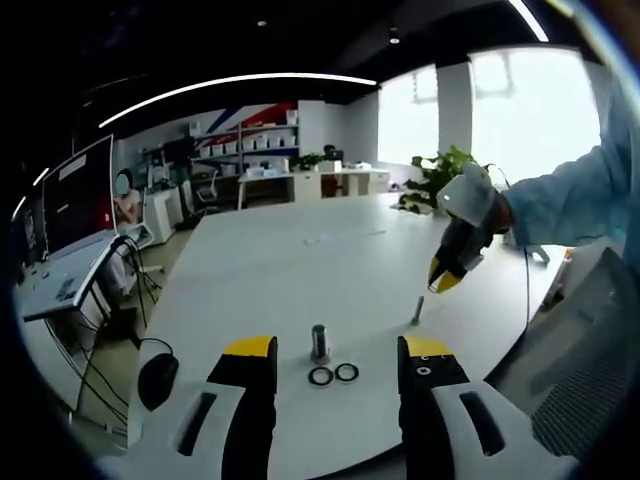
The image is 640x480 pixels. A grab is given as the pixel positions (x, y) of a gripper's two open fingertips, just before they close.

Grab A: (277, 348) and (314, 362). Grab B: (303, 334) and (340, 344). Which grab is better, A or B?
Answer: B

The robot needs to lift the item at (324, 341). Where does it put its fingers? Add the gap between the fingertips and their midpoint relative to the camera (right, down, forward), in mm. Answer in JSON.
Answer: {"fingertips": [[305, 341], [332, 339]], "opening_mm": 39, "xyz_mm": [-22, 138, 281]}

